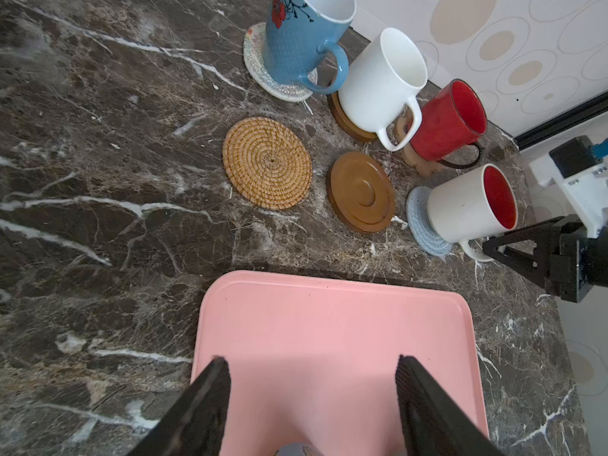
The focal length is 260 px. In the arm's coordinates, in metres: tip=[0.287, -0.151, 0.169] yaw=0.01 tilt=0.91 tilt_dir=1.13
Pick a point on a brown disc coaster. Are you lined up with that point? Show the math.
Brown disc coaster: pixel (360, 190)
Going straight down, the gripper lands at: (221, 345)
Error right in the image ≈ 0.163 m
Error up in the image ≈ 0.174 m
Image right, in the arm's axes = (cos(yaw), sin(yaw)) = (cos(0.01), sin(0.01)) = (1.000, 0.010)
Image up, in the arm's axes = (-sin(yaw), cos(yaw)) = (-0.010, 1.000)
Move = error right · image right + error up · image up = 0.163 · (1.000, 0.010) + 0.174 · (-0.010, 1.000) = (0.161, 0.176) m
New position = tip + move = (0.287, -0.151) + (0.161, 0.176) = (0.448, 0.025) m
Distance to move = √(0.161² + 0.176²) = 0.239 m
Lined up (within 0.02 m)? 0.239 ≥ 0.02, so no
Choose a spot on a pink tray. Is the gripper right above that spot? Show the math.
Pink tray: pixel (312, 339)
Going straight down, the gripper lands at: (221, 345)
Error right in the image ≈ 0.091 m
Error up in the image ≈ 0.001 m
Image right, in the arm's axes = (cos(yaw), sin(yaw)) = (cos(0.01), sin(0.01)) = (1.000, 0.010)
Image up, in the arm's axes = (-sin(yaw), cos(yaw)) = (-0.010, 1.000)
Move = error right · image right + error up · image up = 0.091 · (1.000, 0.010) + 0.001 · (-0.010, 1.000) = (0.091, 0.002) m
New position = tip + move = (0.287, -0.151) + (0.091, 0.002) = (0.378, -0.149) m
Distance to move = √(0.091² + 0.002²) = 0.091 m
Lined up (within 0.02 m)? 0.091 ≥ 0.02, so no
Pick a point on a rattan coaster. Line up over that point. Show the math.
Rattan coaster: pixel (266, 159)
Going straight down, the gripper lands at: (221, 345)
Error right in the image ≈ 0.030 m
Error up in the image ≈ 0.183 m
Image right, in the arm's axes = (cos(yaw), sin(yaw)) = (cos(0.01), sin(0.01)) = (1.000, 0.010)
Image up, in the arm's axes = (-sin(yaw), cos(yaw)) = (-0.010, 1.000)
Move = error right · image right + error up · image up = 0.030 · (1.000, 0.010) + 0.183 · (-0.010, 1.000) = (0.028, 0.183) m
New position = tip + move = (0.287, -0.151) + (0.028, 0.183) = (0.315, 0.032) m
Distance to move = √(0.028² + 0.183²) = 0.185 m
Already lined up (within 0.02 m)? 0.185 ≥ 0.02, so no
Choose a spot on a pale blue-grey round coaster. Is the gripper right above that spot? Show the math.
Pale blue-grey round coaster: pixel (433, 244)
Going straight down, the gripper lands at: (221, 345)
Error right in the image ≈ 0.304 m
Error up in the image ≈ 0.123 m
Image right, in the arm's axes = (cos(yaw), sin(yaw)) = (cos(0.01), sin(0.01)) = (1.000, 0.010)
Image up, in the arm's axes = (-sin(yaw), cos(yaw)) = (-0.010, 1.000)
Move = error right · image right + error up · image up = 0.304 · (1.000, 0.010) + 0.123 · (-0.010, 1.000) = (0.303, 0.126) m
New position = tip + move = (0.287, -0.151) + (0.303, 0.126) = (0.590, -0.025) m
Distance to move = √(0.303² + 0.126²) = 0.328 m
Lined up (within 0.02 m)? 0.328 ≥ 0.02, so no
